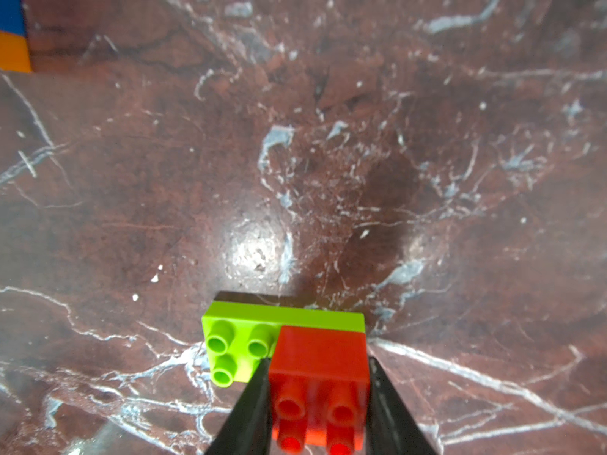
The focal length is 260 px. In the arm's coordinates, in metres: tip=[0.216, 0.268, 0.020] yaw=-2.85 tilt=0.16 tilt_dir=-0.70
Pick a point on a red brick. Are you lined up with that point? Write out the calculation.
Red brick: at (321, 350)
Where the gripper would land: (318, 369)
Offset right in the picture ≈ 0.000 m
Offset up in the picture ≈ 0.011 m
Picture right, in the arm's axes = (cos(yaw), sin(yaw)) = (cos(-2.85), sin(-2.85)) = (-0.958, -0.287)
Picture up, in the arm's axes = (-sin(yaw), cos(yaw)) = (0.287, -0.958)
Move = offset right × picture right + offset up × picture up = 0.000 × (-0.958, -0.287) + 0.011 × (0.287, -0.958) = (0.003, -0.011) m
New position = tip + move = (0.216, 0.268) + (0.003, -0.011) = (0.219, 0.257) m
Distance to move = √(0.003² + (-0.011)²) = 0.011 m
Lined up (within 0.02 m)? 0.011 < 0.02, so yes
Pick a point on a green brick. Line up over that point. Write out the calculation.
Green brick: at (234, 334)
Where the gripper would land: (318, 369)
Offset right in the picture ≈ -0.035 m
Offset up in the picture ≈ 0.006 m
Picture right, in the arm's axes = (cos(yaw), sin(yaw)) = (cos(-2.85), sin(-2.85)) = (-0.958, -0.287)
Picture up, in the arm's axes = (-sin(yaw), cos(yaw)) = (0.287, -0.958)
Move = offset right × picture right + offset up × picture up = -0.035 × (-0.958, -0.287) + 0.006 × (0.287, -0.958) = (0.035, 0.004) m
New position = tip + move = (0.216, 0.268) + (0.035, 0.004) = (0.251, 0.272) m
Distance to move = √(0.035² + 0.004²) = 0.035 m
Lined up before moving (within 0.02 m)? 0.035 ≥ 0.02, so no
